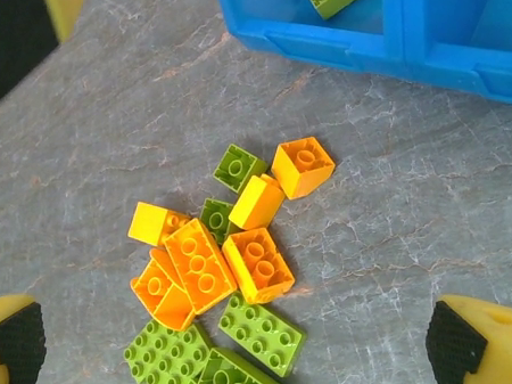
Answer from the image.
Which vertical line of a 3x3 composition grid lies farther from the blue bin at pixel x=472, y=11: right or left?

left

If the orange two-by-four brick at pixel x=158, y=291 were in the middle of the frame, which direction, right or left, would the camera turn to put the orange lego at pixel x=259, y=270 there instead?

right

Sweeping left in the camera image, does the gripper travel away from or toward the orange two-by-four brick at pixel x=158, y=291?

toward

